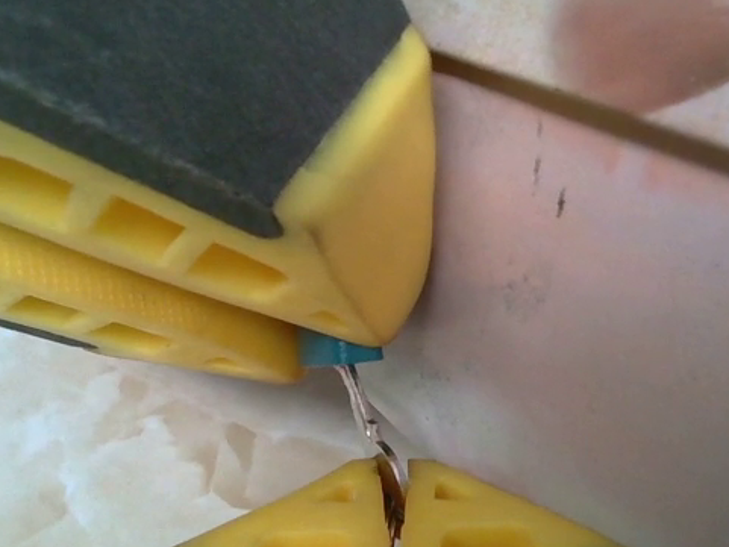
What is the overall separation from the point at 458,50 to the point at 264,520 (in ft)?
0.211

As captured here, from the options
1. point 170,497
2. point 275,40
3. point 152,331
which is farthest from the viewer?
point 170,497

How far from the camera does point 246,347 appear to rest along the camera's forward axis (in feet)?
0.279

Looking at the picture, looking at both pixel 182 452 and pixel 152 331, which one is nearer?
pixel 152 331

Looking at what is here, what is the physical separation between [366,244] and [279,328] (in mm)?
27

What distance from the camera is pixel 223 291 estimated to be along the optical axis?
67 mm

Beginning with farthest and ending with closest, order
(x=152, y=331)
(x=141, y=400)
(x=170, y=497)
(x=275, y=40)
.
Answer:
(x=141, y=400), (x=170, y=497), (x=152, y=331), (x=275, y=40)

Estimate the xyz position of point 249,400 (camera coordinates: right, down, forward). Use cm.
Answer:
(-3.3, 3.7, 17.5)

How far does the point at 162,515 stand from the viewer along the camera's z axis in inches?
5.85

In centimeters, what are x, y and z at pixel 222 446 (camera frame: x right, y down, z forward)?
(-3.9, 4.7, 16.4)

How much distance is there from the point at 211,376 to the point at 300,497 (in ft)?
0.355

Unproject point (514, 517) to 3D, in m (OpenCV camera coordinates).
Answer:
(0.018, 0.030, 0.072)

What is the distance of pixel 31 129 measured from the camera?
4.5 cm

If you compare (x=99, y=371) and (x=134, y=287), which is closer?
(x=134, y=287)

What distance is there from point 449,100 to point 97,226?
1.89 inches

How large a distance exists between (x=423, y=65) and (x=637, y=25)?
0.024 metres

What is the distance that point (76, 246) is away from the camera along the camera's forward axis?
6.1 centimetres

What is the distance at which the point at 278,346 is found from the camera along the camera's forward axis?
0.089 meters

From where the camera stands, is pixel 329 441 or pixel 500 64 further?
pixel 329 441

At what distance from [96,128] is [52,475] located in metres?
0.139

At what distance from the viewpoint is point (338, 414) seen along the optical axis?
17.3 centimetres

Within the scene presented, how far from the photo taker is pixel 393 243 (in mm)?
75

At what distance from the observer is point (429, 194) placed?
0.268 feet
